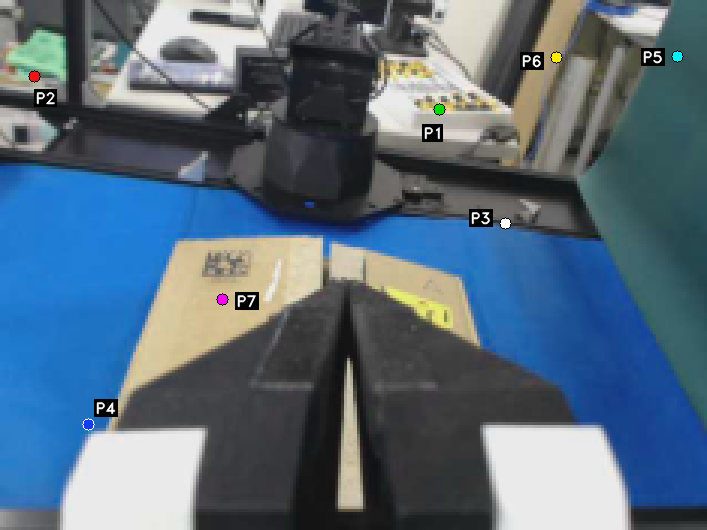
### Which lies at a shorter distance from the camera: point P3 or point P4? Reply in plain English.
It's point P4.

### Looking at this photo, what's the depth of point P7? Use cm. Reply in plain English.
It's roughly 44.0 cm from the lens.

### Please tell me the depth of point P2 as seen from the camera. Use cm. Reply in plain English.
Approximately 242.8 cm.

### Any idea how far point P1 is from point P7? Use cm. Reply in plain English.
It comes to 79.2 cm.

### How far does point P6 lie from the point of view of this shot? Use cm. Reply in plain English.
246.4 cm or so.

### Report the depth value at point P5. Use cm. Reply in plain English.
About 73.5 cm.

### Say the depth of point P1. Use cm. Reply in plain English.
Estimated at 114.7 cm.

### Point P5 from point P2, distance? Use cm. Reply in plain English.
I'd say 224.1 cm.

